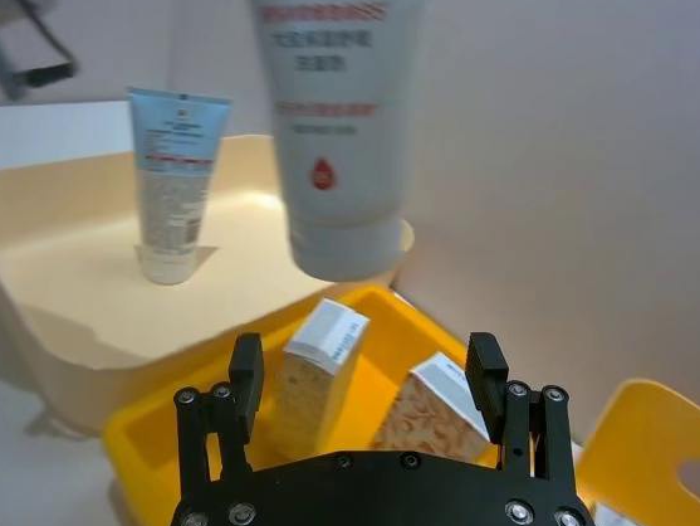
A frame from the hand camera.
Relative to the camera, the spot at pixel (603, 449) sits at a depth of 37.7 centimetres.
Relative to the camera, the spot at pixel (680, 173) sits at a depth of 33.8 centimetres.
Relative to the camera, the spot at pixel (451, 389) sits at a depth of 30.6 centimetres.
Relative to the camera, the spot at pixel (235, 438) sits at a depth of 14.0 centimetres.
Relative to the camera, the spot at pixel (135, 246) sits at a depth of 48.3 centimetres.
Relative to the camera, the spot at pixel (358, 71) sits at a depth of 14.1 centimetres.
